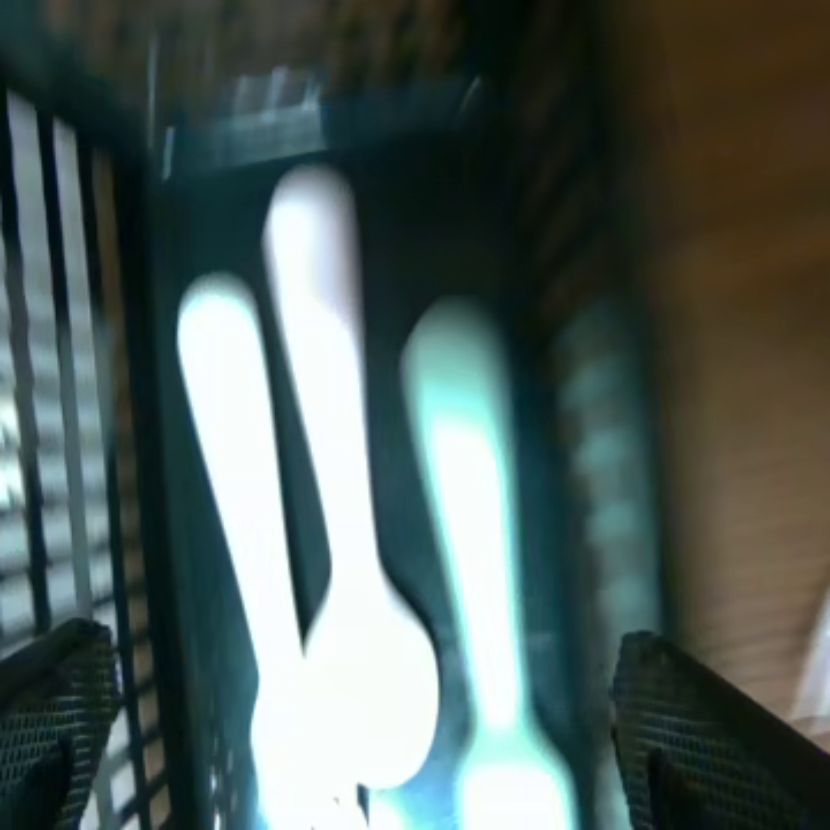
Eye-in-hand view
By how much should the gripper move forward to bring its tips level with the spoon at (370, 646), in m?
Ignoring sideways offset, the spoon at (370, 646) is ahead of the fingertips along the gripper's axis by 0.079 metres.
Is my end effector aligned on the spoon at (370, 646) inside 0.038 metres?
Nope
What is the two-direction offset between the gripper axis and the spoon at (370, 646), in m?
To line the gripper up with the spoon at (370, 646) in its own frame, it should move 0.002 metres right and 0.064 metres down.
